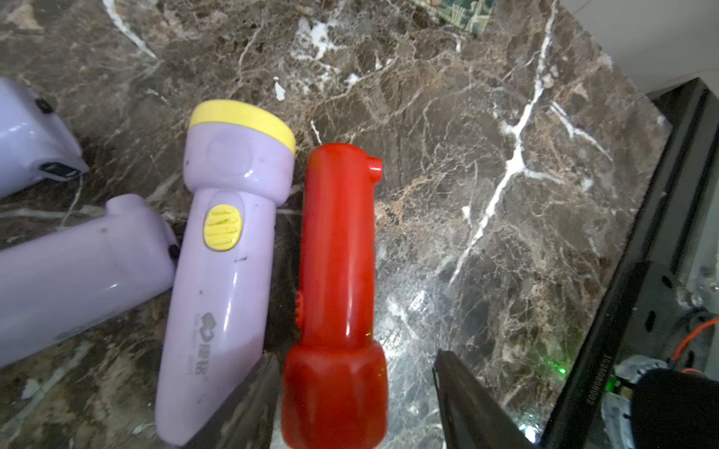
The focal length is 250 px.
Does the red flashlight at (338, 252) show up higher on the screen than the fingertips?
yes
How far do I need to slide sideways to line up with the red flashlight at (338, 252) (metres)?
left by 0.007
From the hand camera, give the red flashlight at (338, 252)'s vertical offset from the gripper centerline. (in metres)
up by 0.030
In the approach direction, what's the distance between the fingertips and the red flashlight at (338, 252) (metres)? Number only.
0.028
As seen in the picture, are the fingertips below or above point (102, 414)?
above
